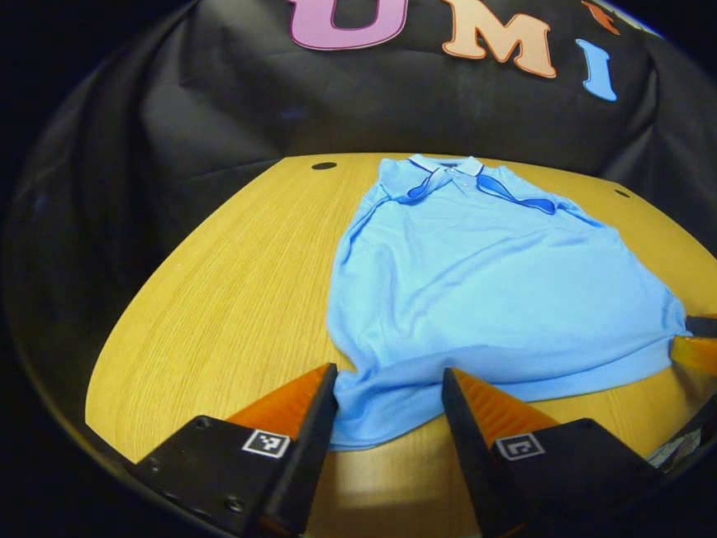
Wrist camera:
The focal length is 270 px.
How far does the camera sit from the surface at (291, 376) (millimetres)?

153

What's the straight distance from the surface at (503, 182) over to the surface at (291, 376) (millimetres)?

482

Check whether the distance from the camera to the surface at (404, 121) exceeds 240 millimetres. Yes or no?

Yes.

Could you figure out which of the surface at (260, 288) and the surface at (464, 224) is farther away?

surface at (464, 224)

